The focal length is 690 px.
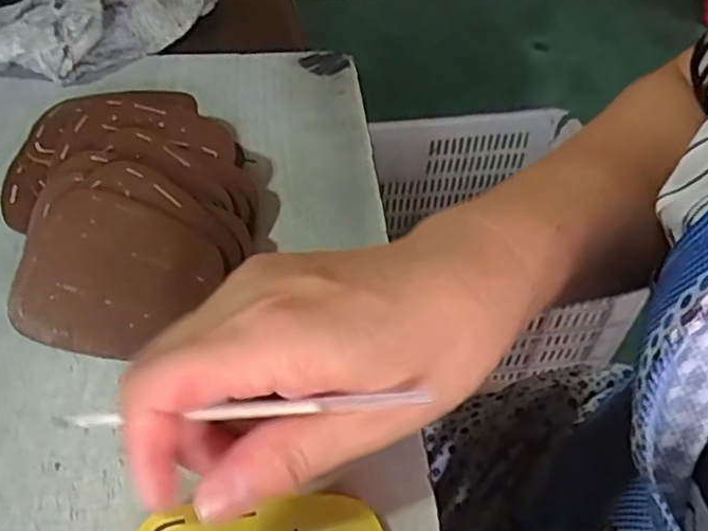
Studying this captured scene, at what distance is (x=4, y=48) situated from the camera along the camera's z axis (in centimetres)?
39.4

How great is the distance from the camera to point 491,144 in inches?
50.81

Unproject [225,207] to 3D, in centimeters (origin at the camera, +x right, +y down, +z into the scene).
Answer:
(-5.9, -2.6, 31.1)

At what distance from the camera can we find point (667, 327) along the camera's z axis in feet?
0.79

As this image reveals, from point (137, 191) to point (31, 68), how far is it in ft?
0.53

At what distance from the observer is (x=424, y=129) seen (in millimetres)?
1247

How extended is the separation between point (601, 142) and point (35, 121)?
289 mm

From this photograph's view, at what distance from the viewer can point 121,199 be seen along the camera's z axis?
0.30m

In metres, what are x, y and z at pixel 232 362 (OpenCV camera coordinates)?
(-0.035, 0.028, 0.193)

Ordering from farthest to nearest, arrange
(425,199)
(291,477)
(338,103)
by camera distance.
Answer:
(425,199) → (338,103) → (291,477)

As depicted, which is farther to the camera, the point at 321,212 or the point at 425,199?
the point at 425,199

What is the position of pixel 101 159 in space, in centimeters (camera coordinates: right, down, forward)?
(-11.7, -4.9, 31.2)

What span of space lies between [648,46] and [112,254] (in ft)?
6.99

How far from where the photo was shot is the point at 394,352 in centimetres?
20.3

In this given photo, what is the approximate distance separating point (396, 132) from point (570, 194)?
97.6 centimetres

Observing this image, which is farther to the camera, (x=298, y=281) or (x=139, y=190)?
(x=139, y=190)

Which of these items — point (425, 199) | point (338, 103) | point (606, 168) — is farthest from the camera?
point (425, 199)

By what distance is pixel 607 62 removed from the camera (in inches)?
81.42

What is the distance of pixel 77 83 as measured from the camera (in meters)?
0.41

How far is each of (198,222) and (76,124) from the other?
9.3 cm

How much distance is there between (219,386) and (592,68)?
2.06 meters

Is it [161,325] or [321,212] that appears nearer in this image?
[161,325]

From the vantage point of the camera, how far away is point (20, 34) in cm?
39.7
